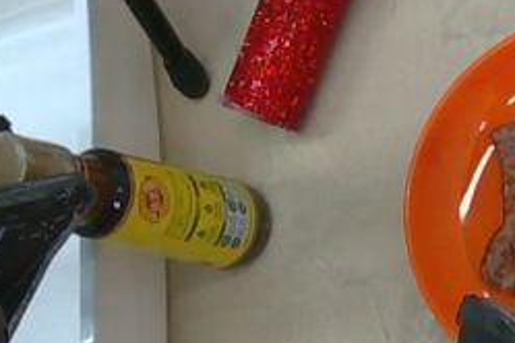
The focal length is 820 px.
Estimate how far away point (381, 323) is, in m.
0.36
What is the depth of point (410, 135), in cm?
36.3
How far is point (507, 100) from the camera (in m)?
0.33
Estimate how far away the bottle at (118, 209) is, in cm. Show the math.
Real size: about 3.3 cm
Edge pixels: (111, 239), (131, 156)
Size in the image = sqrt((131 - 111)^2 + (239 - 156)^2) = 85 px
Distance = focal length * real size / size in the image = 820 * 3.3 / 85 = 31.8 cm
